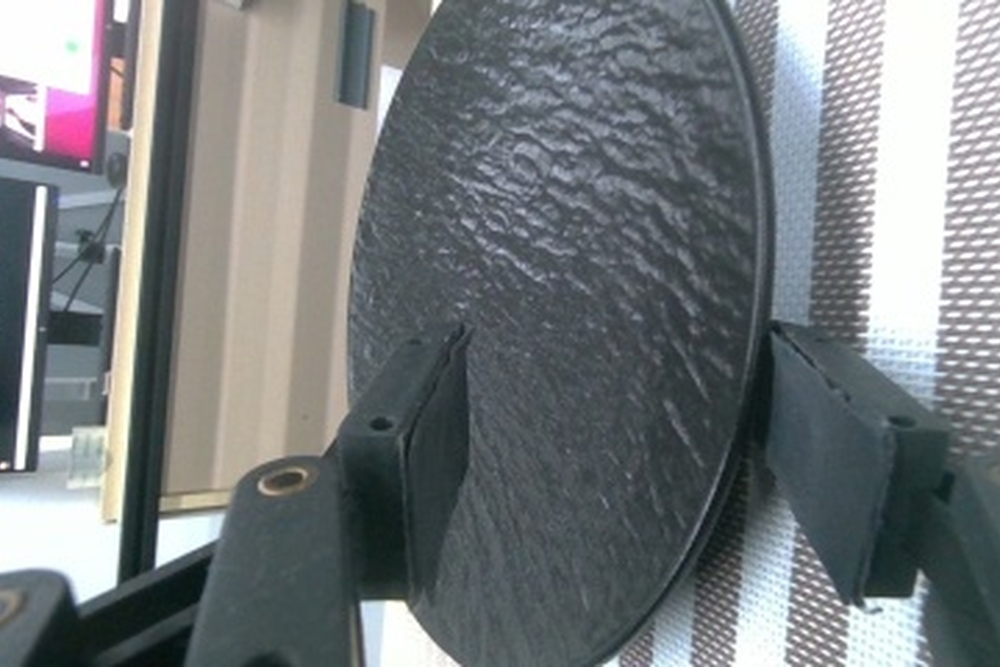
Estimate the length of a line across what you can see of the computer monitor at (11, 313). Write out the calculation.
Physical size ≈ 59.0 cm
Endpoints: (11, 182), (11, 471)
Size in pixels = 471 − 182 = 289 px
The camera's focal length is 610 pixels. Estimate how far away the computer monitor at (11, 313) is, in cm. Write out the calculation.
Depth = focal length × physical size / size in pixels = 610 × 59.0 / 289 = 124.5 cm
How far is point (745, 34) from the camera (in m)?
0.129
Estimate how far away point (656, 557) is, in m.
0.115
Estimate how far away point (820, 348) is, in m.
0.084
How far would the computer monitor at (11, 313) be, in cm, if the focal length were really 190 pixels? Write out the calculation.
Depth = focal length × physical size / size in pixels = 190 × 59.0 / 289 = 38.8 cm
